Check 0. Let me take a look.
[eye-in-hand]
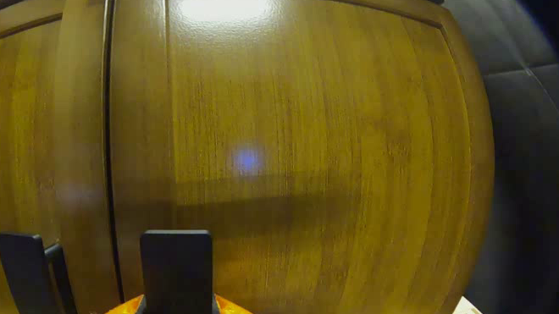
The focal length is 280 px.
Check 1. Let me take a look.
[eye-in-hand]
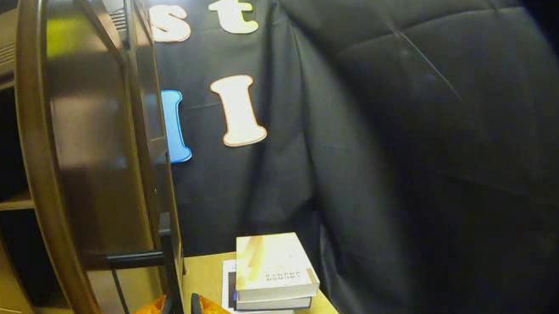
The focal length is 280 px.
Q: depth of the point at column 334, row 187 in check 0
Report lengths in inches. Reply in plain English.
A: From the lens, the point at column 334, row 187 in check 0 is about 5.6 inches away.
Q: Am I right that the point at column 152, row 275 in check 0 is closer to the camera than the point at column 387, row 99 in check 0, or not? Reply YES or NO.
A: YES
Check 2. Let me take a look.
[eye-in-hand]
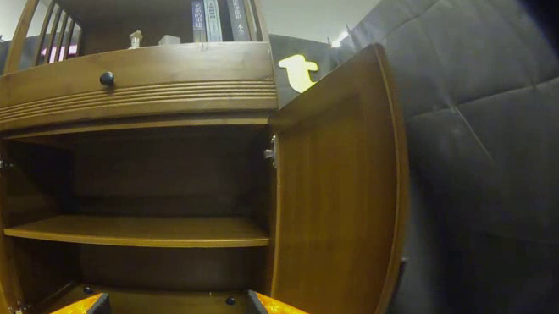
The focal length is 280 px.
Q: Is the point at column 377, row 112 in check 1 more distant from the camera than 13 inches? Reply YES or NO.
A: YES
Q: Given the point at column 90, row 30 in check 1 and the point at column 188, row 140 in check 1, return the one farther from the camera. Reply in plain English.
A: Checking the point at column 90, row 30 in check 1 against the point at column 188, row 140 in check 1, the farther from the camera turns out to be the point at column 188, row 140 in check 1.
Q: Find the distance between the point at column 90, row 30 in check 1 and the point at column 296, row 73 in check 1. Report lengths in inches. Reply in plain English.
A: The vector from the point at column 90, row 30 in check 1 to the point at column 296, row 73 in check 1 has a length of 44.9 inches.
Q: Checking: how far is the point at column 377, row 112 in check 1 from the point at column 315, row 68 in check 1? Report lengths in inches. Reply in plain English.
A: The distance from the point at column 377, row 112 in check 1 to the point at column 315, row 68 in check 1 is 16.3 inches.
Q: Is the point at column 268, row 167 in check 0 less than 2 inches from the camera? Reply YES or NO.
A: NO
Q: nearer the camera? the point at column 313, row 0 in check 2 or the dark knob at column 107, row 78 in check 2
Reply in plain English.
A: Comparing how far the point at column 313, row 0 in check 2 and the dark knob at column 107, row 78 in check 2 are from the camera, the nearer is the dark knob at column 107, row 78 in check 2.
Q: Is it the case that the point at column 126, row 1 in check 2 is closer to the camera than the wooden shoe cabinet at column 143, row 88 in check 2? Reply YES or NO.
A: NO
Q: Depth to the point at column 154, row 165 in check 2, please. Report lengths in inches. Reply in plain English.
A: Seen from the camera, the point at column 154, row 165 in check 2 lies at a depth of 26.1 inches.
